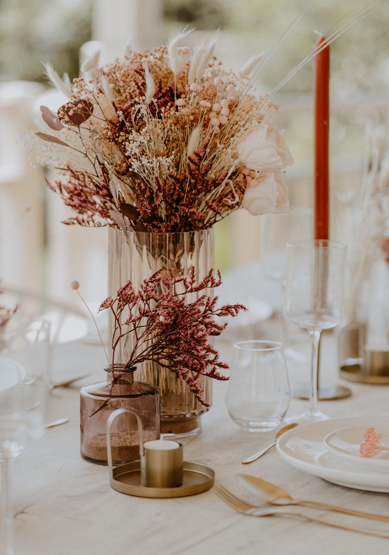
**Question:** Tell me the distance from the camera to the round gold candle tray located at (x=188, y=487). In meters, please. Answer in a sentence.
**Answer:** The depth at the round gold candle tray located at (x=188, y=487) is 1.1 m.

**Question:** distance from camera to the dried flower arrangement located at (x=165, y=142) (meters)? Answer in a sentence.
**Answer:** The distance between the lens and the dried flower arrangement located at (x=165, y=142) is 1.2 m.

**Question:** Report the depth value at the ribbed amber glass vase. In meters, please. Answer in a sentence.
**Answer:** Along the camera's viewing axis, the ribbed amber glass vase is 1.3 m out.

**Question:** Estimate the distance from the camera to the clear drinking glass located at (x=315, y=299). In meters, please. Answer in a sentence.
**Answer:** Along the camera's viewing axis, the clear drinking glass located at (x=315, y=299) is 1.4 m out.

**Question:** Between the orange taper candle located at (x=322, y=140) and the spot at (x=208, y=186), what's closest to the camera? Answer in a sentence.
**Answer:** The orange taper candle located at (x=322, y=140) and the spot at (x=208, y=186) differ in depth, and the closer of them is the spot at (x=208, y=186).

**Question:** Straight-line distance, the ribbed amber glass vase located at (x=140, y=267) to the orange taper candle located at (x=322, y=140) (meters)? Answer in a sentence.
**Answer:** The actual distance between the ribbed amber glass vase located at (x=140, y=267) and the orange taper candle located at (x=322, y=140) is close to 0.3 m.

